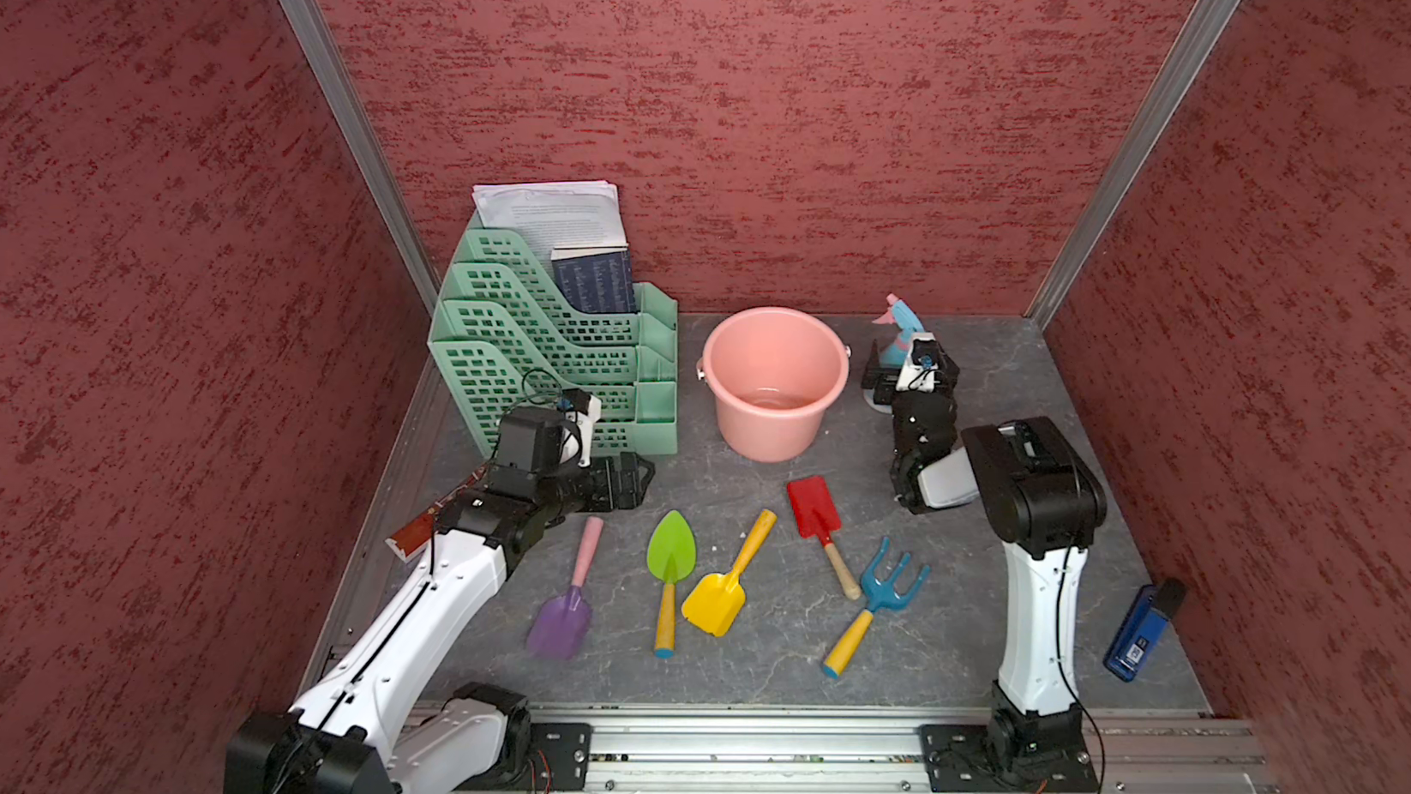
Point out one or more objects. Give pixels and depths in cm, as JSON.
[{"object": "blue toy rake yellow handle", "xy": [880, 597], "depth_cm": 88.6}, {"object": "red toy spade wooden handle", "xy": [818, 515], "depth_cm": 96.2}, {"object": "yellow toy scoop", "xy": [713, 604], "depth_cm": 86.9}, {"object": "green toy trowel", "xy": [671, 544], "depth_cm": 92.7}, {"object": "purple toy shovel pink handle", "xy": [556, 627], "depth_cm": 85.0}, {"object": "teal pink spray bottle", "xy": [900, 313], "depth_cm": 98.1}]
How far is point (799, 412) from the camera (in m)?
0.872
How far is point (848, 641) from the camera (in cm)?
83.3
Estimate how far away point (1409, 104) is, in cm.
60.4
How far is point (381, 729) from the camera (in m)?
0.418
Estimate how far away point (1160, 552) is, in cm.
94.3
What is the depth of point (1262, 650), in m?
0.763
